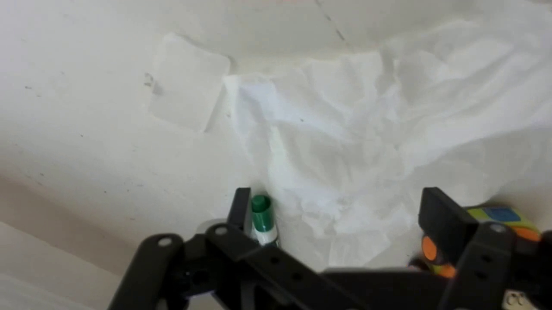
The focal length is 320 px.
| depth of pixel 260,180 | 224 mm |
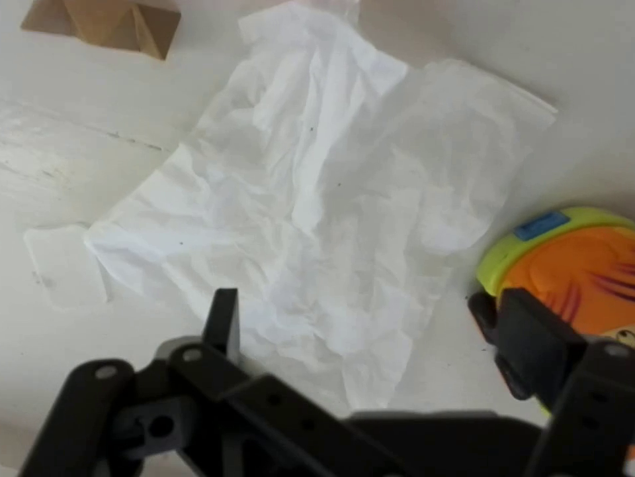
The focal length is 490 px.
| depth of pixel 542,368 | 139 mm |
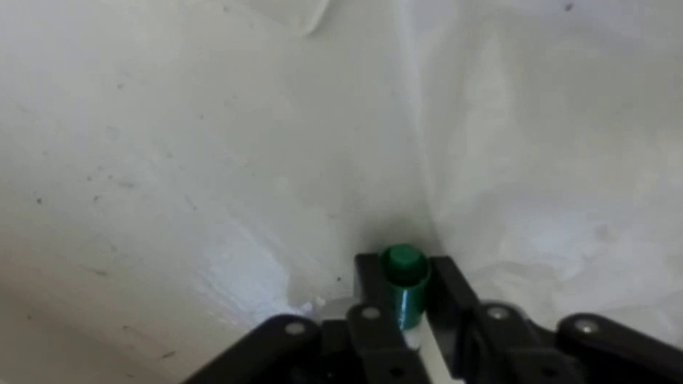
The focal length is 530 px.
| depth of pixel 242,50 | 127 mm |
